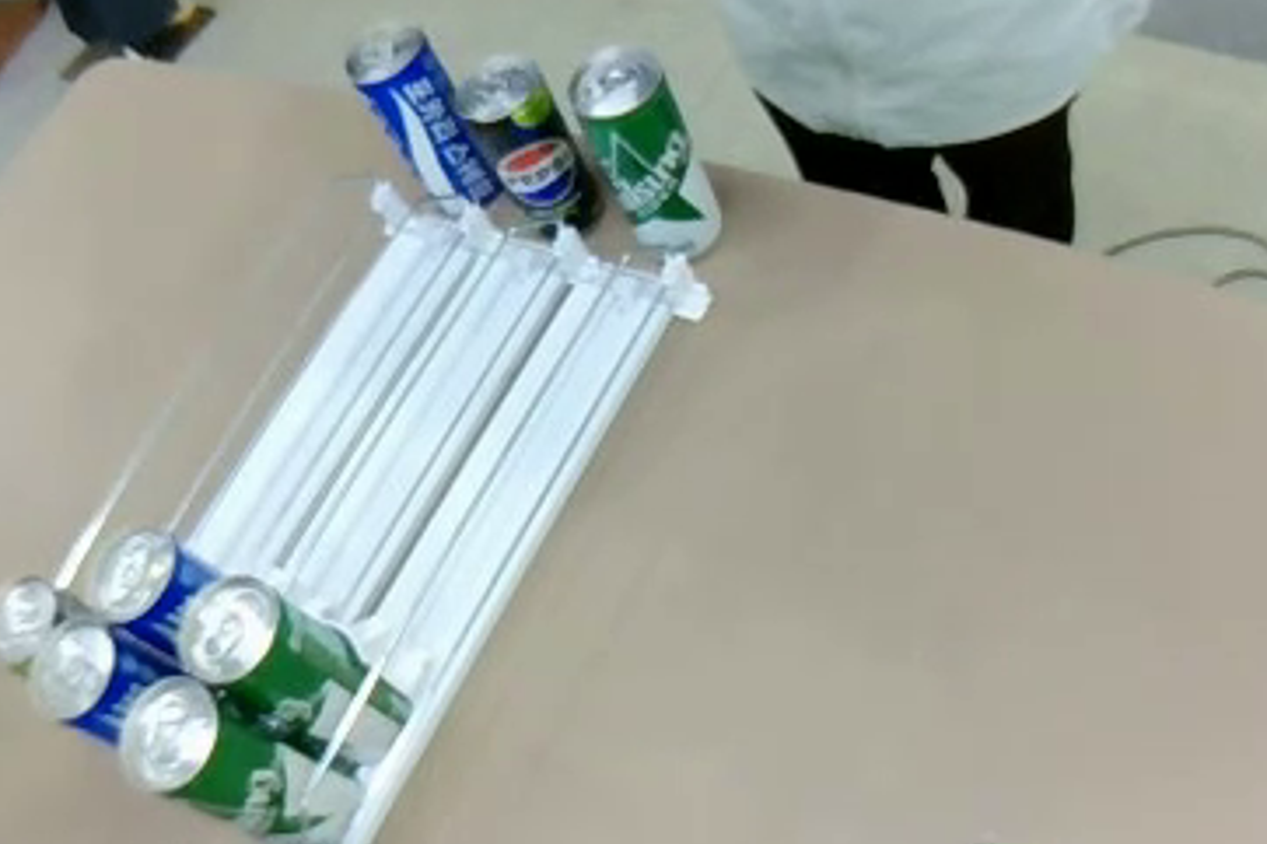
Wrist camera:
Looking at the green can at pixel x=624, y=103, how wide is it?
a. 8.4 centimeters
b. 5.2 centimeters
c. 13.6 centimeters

b. 5.2 centimeters

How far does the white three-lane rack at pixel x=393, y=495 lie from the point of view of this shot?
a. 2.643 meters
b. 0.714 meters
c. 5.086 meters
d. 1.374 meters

b. 0.714 meters

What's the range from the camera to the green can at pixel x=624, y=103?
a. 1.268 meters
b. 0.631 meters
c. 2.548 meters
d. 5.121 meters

b. 0.631 meters

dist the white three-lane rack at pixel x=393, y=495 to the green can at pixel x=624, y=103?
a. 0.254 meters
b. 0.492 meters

a. 0.254 meters

